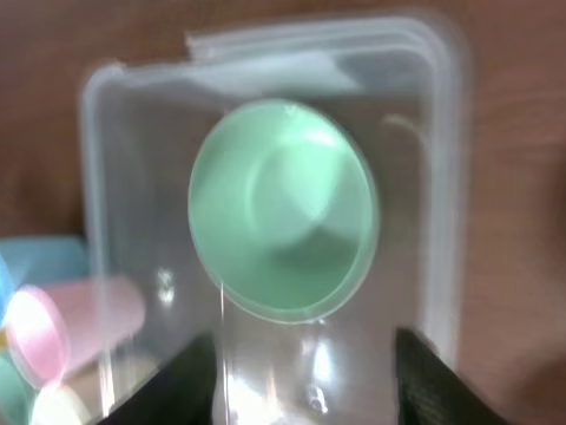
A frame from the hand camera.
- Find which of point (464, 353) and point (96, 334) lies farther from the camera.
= point (96, 334)
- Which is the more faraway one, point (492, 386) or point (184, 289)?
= point (184, 289)
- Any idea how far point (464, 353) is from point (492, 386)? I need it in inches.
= 0.9
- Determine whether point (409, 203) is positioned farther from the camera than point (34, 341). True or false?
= False
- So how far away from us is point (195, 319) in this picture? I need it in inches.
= 12.9
